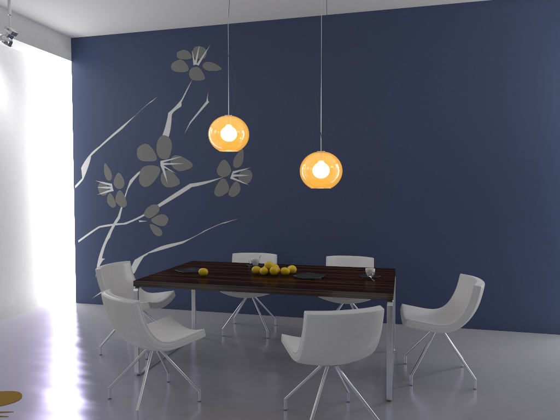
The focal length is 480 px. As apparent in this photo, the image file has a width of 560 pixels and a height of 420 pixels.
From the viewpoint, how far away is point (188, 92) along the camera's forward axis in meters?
5.97

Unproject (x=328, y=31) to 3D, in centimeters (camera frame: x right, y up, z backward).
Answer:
(55, 203, -552)

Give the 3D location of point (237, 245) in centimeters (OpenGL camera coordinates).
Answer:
(-52, -44, -590)

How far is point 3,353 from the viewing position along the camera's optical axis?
14.8ft

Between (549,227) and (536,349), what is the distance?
1279 millimetres

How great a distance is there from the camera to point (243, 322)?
552cm

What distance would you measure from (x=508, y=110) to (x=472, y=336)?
2382 millimetres

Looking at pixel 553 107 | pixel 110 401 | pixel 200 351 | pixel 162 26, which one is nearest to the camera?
pixel 110 401

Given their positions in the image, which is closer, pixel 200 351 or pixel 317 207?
pixel 200 351

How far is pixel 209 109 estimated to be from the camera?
592cm

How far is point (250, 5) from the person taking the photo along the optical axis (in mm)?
5236

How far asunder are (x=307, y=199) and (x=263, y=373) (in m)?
2.26

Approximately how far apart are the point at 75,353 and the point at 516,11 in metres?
5.55

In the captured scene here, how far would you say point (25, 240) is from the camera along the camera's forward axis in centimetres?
601

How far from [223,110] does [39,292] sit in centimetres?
334

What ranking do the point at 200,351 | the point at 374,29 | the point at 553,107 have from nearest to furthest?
the point at 200,351, the point at 553,107, the point at 374,29

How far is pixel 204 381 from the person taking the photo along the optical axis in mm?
3841

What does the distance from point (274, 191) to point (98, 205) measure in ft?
7.83

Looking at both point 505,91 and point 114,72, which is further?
point 114,72

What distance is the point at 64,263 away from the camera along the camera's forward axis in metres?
6.71

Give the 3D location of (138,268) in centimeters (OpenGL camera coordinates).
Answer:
(-183, -76, -625)

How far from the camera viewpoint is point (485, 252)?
5204 millimetres
